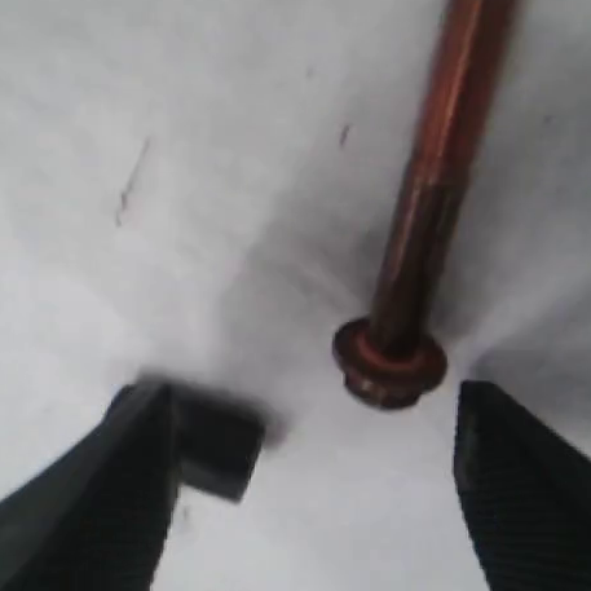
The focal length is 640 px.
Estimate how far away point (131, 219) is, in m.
0.130
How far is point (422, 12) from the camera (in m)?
0.096
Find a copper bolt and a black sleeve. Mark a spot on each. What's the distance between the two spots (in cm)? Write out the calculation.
Copper bolt: at (418, 242), depth ≈ 10.7 cm
Black sleeve: at (219, 448), depth ≈ 14.8 cm
Gap across the image ≈ 6.1 cm
Depth gap = 14.8 - 10.7 = 4.1 cm
Total distance = √(gap across the image² + depth gap²) = √(6.1² + 4.1²) = 7.3 cm
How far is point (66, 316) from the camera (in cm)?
15.0
